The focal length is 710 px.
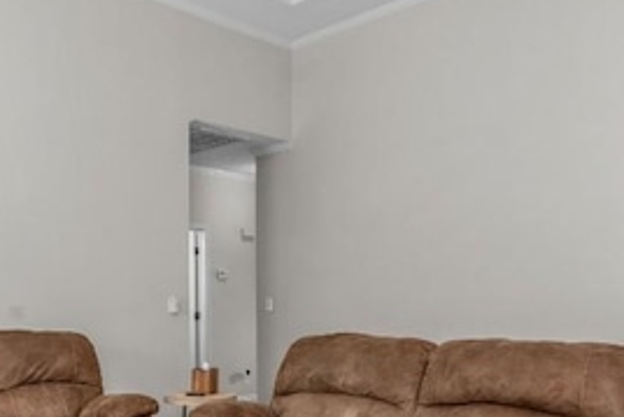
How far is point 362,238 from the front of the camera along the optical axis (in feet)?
19.3

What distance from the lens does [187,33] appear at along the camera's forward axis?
5806 millimetres

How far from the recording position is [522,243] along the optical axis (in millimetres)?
4852

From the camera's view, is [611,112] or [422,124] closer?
[611,112]

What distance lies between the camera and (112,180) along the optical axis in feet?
17.0

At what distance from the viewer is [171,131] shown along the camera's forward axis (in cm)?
559

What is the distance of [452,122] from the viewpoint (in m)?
5.37

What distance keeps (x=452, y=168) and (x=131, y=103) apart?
2393mm

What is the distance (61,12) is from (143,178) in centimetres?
122

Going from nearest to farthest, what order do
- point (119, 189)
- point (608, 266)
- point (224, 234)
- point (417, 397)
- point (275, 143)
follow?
point (417, 397) → point (608, 266) → point (119, 189) → point (275, 143) → point (224, 234)

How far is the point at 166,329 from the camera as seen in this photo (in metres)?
5.37

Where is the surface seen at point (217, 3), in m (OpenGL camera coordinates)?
(-0.74, 1.55, -5.80)

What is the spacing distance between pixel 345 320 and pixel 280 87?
216 centimetres

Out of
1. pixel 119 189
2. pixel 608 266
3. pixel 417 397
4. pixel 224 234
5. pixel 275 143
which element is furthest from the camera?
pixel 224 234

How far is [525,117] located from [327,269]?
206 centimetres

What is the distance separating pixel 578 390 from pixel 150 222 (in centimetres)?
339

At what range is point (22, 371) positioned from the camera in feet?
13.3

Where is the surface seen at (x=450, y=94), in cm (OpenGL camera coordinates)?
(100, 80, -542)

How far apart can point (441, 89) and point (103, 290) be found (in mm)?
2861

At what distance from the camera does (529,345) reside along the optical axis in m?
3.38

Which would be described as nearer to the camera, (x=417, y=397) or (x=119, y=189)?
(x=417, y=397)

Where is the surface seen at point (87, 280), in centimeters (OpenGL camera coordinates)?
(-158, -52, -495)
